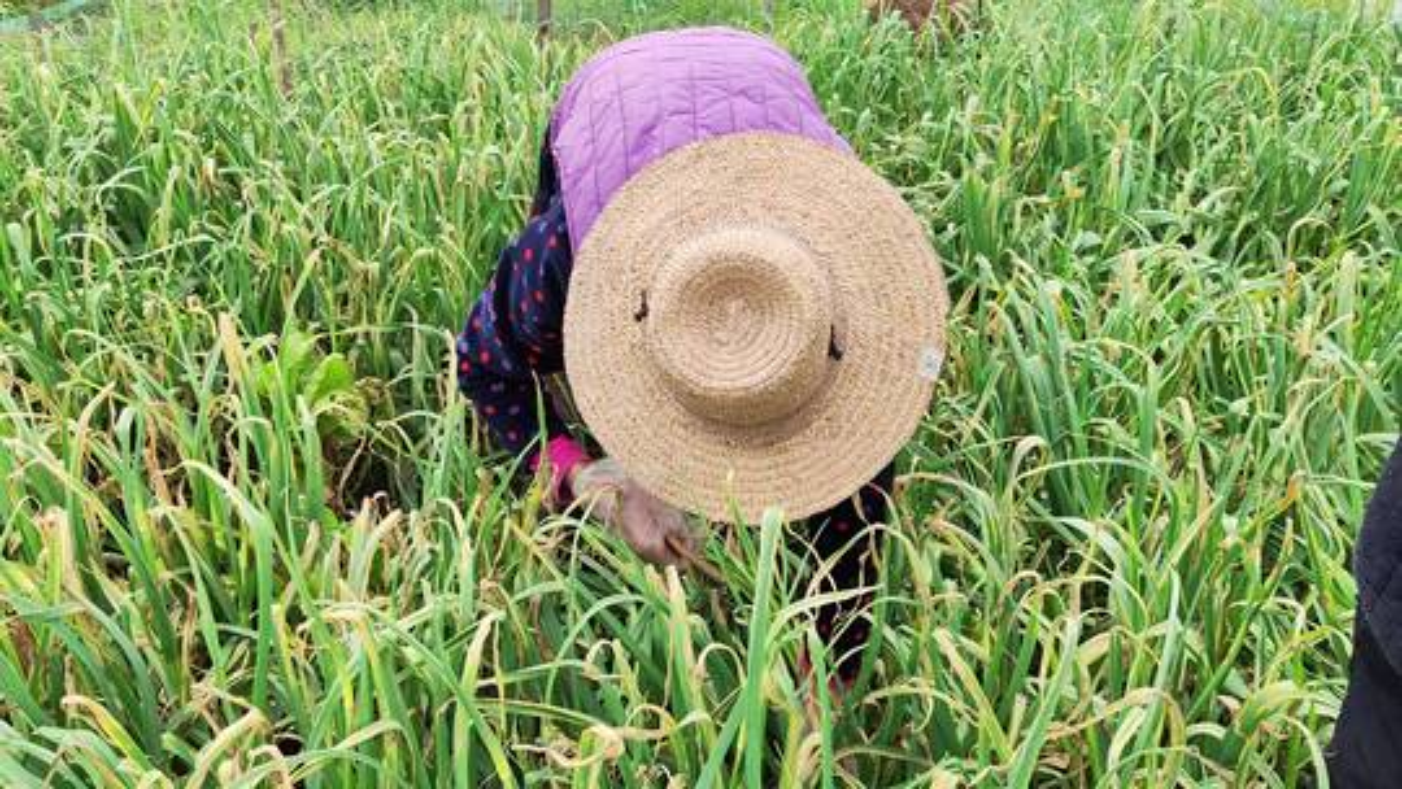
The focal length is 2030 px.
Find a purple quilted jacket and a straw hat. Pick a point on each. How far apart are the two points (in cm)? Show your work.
Purple quilted jacket: at (671, 107), depth ≈ 261.0 cm
Straw hat: at (756, 325), depth ≈ 224.6 cm
Gap across the image ≈ 31.0 cm
Depth gap = 261.0 - 224.6 = 36.4 cm
Distance = √(gap across the image² + depth gap²) = √(31.0² + 36.4²) = 47.8 cm
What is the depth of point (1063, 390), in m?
3.02
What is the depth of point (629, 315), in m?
2.35
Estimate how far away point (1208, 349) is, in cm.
321.4
